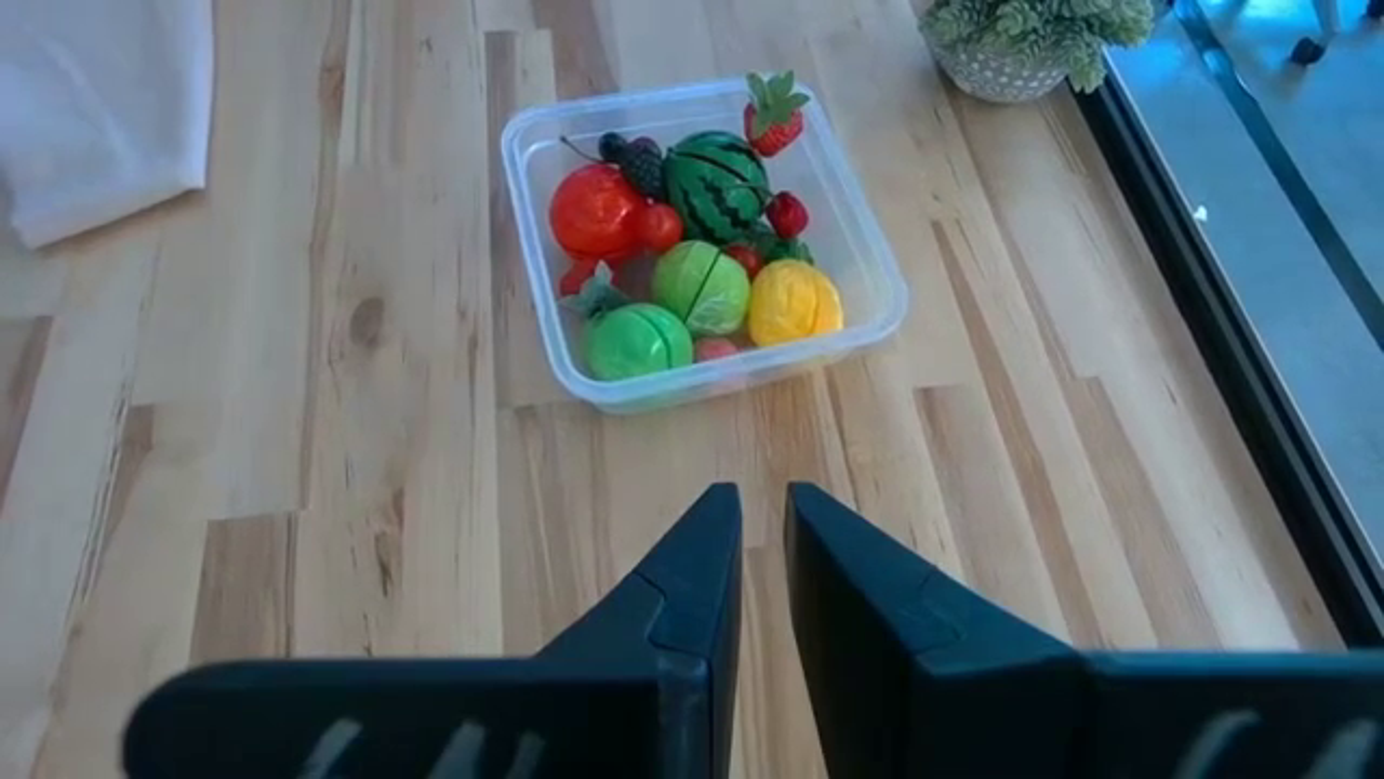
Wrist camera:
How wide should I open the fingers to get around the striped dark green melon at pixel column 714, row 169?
5.6 cm
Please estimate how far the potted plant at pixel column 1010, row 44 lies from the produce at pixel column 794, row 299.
23.2 cm
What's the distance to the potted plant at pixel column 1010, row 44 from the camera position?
43.6 cm
